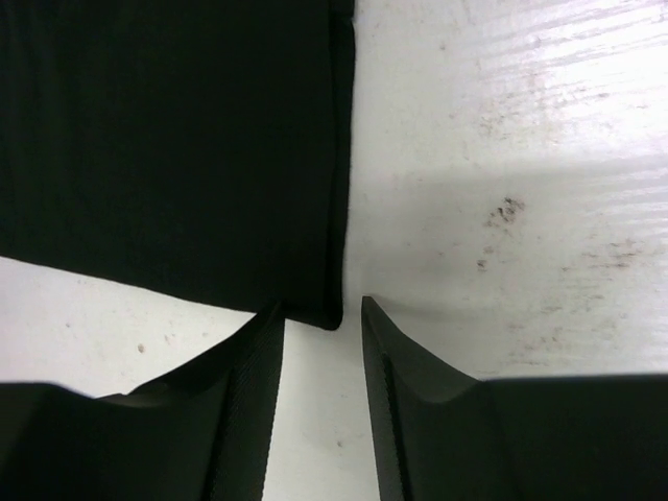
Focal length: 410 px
- Which of pixel x=186, y=191 and pixel x=404, y=299 is the camera farther from?
- Pixel x=186, y=191, I'd say.
- how far away is pixel x=188, y=355 from the camera in this shot
- It's 207mm away.
- What's the camera depth reading for pixel x=528, y=312?
- Pixel x=528, y=312 sits about 126mm away.
